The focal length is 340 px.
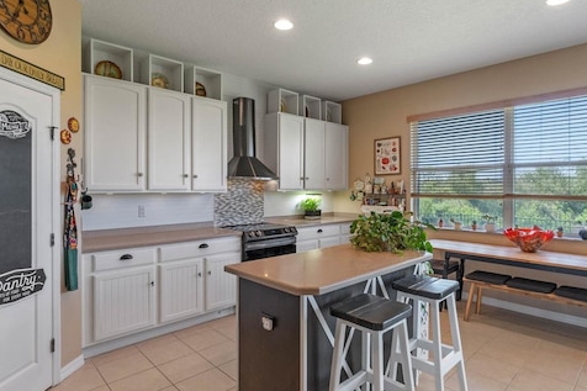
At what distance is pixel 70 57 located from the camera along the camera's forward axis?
2.57 metres

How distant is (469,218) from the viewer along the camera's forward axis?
4051 mm

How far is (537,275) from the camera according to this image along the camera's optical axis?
340 cm

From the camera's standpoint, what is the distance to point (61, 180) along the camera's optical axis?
254 centimetres

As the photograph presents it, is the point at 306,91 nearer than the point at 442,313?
No

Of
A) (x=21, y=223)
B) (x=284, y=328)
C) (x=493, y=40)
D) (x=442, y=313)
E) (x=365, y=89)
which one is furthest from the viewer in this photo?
(x=365, y=89)

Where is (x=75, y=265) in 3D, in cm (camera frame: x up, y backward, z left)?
(-51, -259, 158)

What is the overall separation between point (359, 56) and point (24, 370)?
12.3ft

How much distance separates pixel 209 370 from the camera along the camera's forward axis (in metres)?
2.64

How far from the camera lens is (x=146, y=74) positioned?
3.44 metres

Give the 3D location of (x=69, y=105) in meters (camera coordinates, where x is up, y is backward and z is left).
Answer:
(0.67, -2.60, 1.65)

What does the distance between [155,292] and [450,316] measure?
8.11ft

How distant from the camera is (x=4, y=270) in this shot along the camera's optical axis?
6.99 ft

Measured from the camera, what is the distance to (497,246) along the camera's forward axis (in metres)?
3.67

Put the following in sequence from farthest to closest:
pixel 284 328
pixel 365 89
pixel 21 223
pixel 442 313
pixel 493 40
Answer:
1. pixel 365 89
2. pixel 442 313
3. pixel 493 40
4. pixel 21 223
5. pixel 284 328

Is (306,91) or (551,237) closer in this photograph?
(551,237)

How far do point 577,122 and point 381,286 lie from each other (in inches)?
112

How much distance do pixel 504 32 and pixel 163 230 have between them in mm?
3902

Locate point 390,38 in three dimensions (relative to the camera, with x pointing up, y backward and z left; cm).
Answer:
(148, -308, -92)

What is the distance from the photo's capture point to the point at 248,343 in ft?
6.57

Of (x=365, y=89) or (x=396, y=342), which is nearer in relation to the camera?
(x=396, y=342)

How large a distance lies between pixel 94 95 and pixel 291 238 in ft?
7.97

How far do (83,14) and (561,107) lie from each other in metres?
4.53
